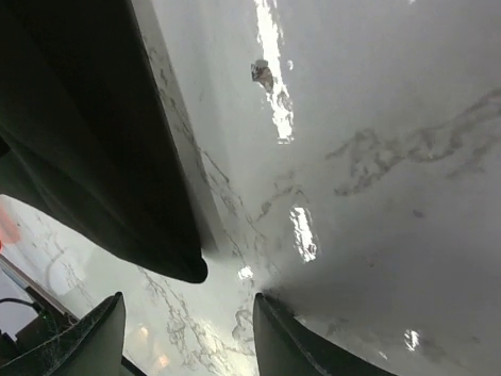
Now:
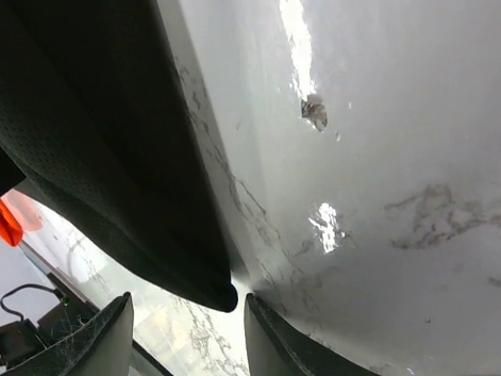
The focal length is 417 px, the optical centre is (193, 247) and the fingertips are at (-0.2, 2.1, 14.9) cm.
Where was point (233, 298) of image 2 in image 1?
[203, 271]
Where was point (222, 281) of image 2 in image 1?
[193, 256]
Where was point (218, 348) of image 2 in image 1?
[194, 338]
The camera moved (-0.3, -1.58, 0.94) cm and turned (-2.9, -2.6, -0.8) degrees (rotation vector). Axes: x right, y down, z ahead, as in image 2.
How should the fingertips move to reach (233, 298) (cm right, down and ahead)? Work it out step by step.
Same point in image 1: (203, 271)
Lens distortion: small
With the camera's turn undone = (203, 271) rotated by (2.9, 2.6, 0.8) degrees = (222, 250)
Parallax in y = 250 - 298 = -48 px
Pixels from centre = 250 - 247 = 3 px
Depth = (focal length * move down - pixels from centre * move ahead) / parallax = (417 * (-1.58) - 3 * 0.94) / (-48) = (-658.86 - 2.82) / (-48) = -661.68 / (-48) = 13.8 cm
Right of the camera = (x - centre x) * depth / focal length = (233 - 193) * 13.8 / 417 = 1.3 cm
Down from the camera = (y - centre y) * depth / focal length = (298 - 247) * 13.8 / 417 = 1.7 cm
From the fingertips = (right, down, depth) - fingertips = (1.3, 1.7, 13.8) - (-0.2, 2.1, 14.9) = (1.5, -0.4, -1.1) cm
Between the fingers? maybe
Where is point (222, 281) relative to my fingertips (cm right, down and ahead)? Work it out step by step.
Same point in image 1: (193, 256)
Lens distortion: small
With the camera's turn undone = (193, 256) rotated by (2.9, 2.6, 0.8) degrees = (212, 235)
Parallax in y = 235 - 281 = -46 px
Pixels from centre = 235 - 247 = -12 px
Depth = (focal length * move down - pixels from centre * move ahead) / parallax = (417 * (-1.58) - (-12) * 0.94) / (-46) = (-658.86 - (-11.28)) / (-46) = -647.58 / (-46) = 14.1 cm
Right of the camera = (x - centre x) * depth / focal length = (222 - 193) * 14.1 / 417 = 1.0 cm
Down from the camera = (y - centre y) * depth / focal length = (281 - 247) * 14.1 / 417 = 1.1 cm
From the fingertips = (right, down, depth) - fingertips = (1.0, 1.1, 14.1) - (-0.2, 2.1, 14.9) = (1.2, -1.0, -0.8) cm
Between the fingers? maybe
